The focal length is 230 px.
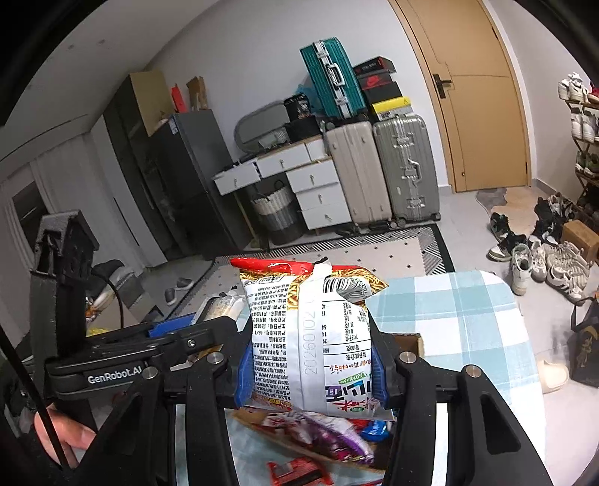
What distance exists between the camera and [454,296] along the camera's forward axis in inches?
14.71

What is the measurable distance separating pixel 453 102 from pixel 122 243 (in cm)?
421.3

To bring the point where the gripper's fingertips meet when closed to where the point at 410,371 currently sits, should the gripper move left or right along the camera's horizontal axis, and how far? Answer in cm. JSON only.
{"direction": "right", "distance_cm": 3.4}

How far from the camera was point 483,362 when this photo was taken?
24.5 centimetres

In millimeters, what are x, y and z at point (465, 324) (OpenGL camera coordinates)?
(264, -111, -315)

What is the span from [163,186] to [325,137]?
1732mm

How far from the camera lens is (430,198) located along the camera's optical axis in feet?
4.474

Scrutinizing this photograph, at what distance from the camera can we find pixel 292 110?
4.396 ft

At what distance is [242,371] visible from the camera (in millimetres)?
73

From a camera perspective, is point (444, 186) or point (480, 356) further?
point (444, 186)

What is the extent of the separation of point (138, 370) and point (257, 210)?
185.5 centimetres

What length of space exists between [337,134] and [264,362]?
4.963 ft

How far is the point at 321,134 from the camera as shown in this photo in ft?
4.681

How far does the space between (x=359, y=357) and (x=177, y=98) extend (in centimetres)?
255.3

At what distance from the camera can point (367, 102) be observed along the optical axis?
1254 mm

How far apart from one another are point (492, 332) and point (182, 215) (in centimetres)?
247.5

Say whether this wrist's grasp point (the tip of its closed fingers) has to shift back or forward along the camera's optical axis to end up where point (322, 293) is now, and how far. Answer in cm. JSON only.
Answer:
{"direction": "back", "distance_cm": 3.9}

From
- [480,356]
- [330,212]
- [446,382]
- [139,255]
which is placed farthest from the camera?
[139,255]

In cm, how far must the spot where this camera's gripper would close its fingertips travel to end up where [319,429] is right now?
17.8

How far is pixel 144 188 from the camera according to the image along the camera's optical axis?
80.10 inches

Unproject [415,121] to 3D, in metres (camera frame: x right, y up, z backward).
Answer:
(0.646, 0.847, -1.116)

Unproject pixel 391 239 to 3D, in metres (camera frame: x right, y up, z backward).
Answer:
(0.538, 0.129, -1.446)

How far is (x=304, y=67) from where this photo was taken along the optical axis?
1415 millimetres

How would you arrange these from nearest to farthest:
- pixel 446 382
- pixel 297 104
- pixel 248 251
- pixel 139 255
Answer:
pixel 446 382 < pixel 297 104 < pixel 248 251 < pixel 139 255

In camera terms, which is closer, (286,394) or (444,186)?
(286,394)

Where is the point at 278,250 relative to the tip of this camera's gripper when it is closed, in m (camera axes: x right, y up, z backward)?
(-0.261, 0.108, -1.752)

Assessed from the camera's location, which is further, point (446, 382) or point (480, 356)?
point (480, 356)
